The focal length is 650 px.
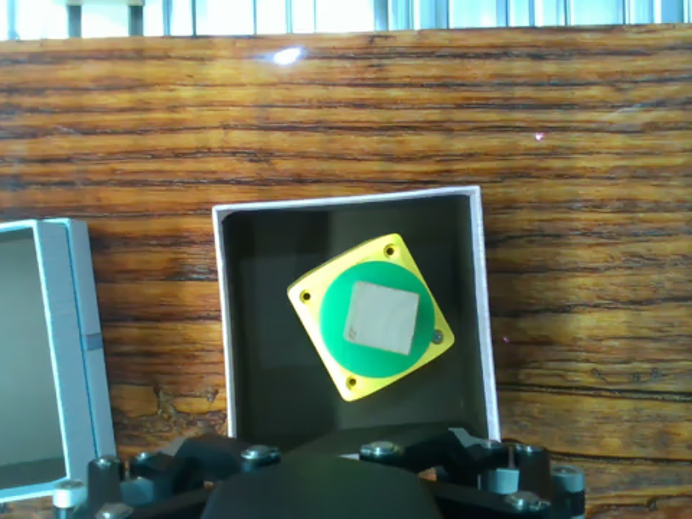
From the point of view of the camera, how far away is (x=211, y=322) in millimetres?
417

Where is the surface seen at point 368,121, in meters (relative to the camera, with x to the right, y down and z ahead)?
(0.014, -0.089, 0.420)

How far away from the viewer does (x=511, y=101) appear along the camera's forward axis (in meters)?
0.42

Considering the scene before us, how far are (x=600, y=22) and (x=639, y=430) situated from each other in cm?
26.4

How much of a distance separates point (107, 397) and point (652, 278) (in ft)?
1.17

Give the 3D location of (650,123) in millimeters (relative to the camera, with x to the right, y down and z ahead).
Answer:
(197, -88, 427)

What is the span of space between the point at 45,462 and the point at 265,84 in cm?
27.2

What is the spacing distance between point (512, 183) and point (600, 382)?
0.14 metres

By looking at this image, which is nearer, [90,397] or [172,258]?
[90,397]

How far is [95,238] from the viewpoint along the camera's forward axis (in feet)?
1.35

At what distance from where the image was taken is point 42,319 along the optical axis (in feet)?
1.33

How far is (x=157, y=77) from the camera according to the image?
16.31 inches

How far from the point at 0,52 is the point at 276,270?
0.733 feet

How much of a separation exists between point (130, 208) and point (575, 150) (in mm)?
289

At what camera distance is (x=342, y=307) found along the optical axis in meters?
0.33

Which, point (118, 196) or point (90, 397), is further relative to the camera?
point (118, 196)

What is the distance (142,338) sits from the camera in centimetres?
41.5

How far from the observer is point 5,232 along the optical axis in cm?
36.3

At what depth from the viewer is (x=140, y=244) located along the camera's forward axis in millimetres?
414

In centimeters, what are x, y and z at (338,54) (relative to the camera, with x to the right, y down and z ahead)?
(-0.5, -13.2, 41.9)

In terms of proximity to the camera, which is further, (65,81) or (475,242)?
(65,81)
